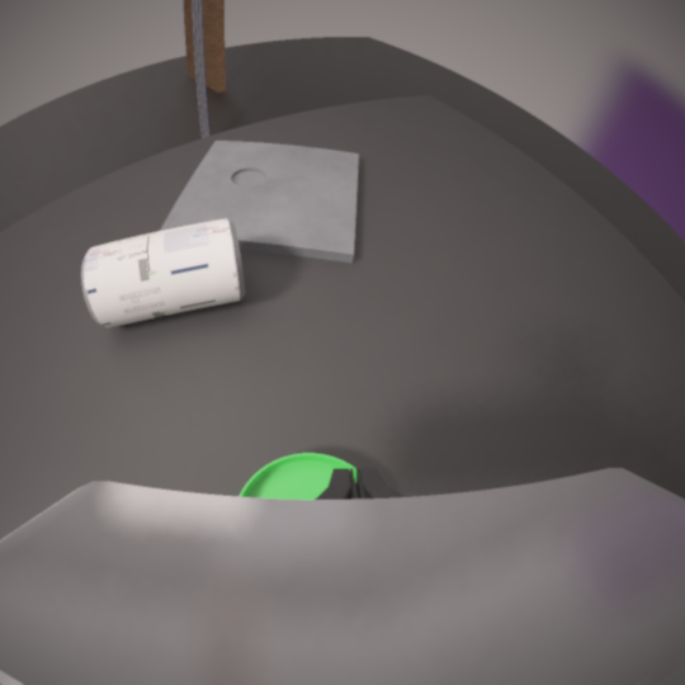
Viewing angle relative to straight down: 32°
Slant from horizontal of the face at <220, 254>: 35°
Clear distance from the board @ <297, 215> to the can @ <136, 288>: 1.8 centimetres
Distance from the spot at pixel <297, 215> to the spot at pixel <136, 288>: 17.8 centimetres
